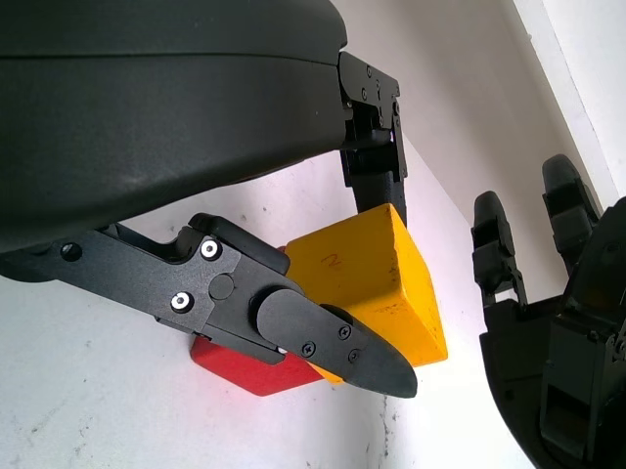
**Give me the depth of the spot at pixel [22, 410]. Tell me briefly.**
The spot at pixel [22, 410] lies at roughly 0.106 m from the camera.

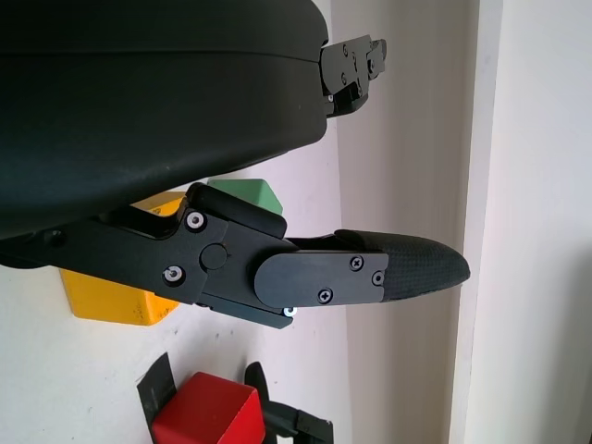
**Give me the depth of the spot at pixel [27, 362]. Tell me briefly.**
The spot at pixel [27, 362] lies at roughly 0.139 m from the camera.

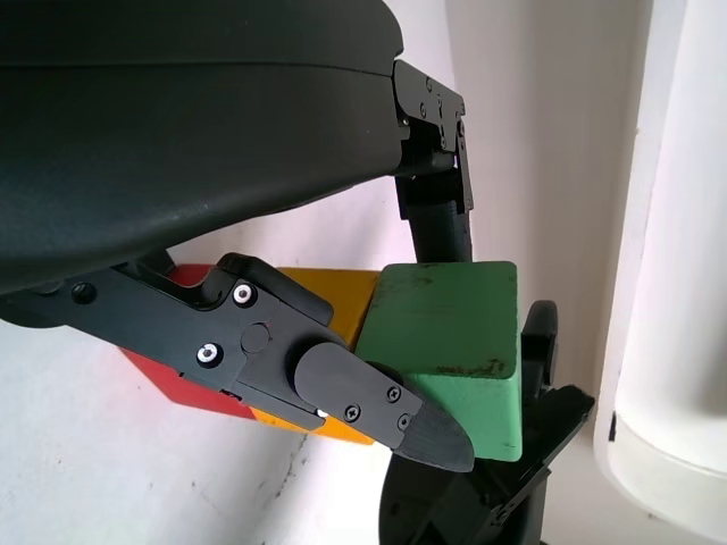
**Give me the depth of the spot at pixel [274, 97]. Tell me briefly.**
The spot at pixel [274, 97] lies at roughly 0.061 m from the camera.

